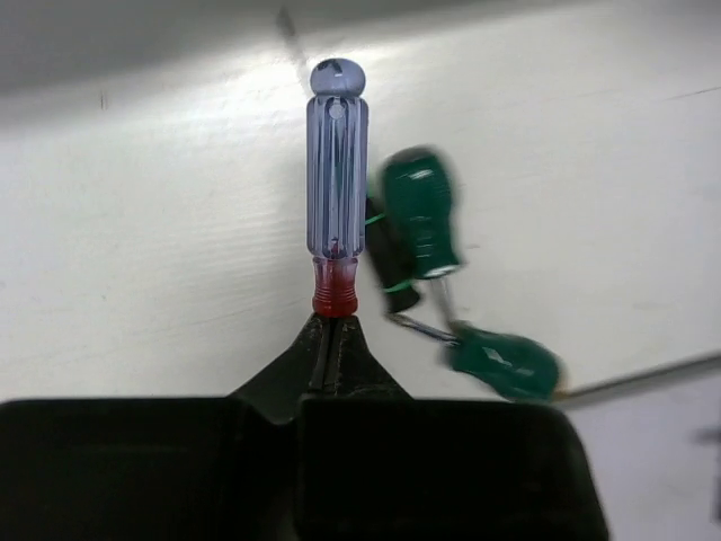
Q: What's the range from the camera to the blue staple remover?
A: blue staple remover not visible
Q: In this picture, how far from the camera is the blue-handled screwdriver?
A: 121 millimeters
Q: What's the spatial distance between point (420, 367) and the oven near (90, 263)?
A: oven not found
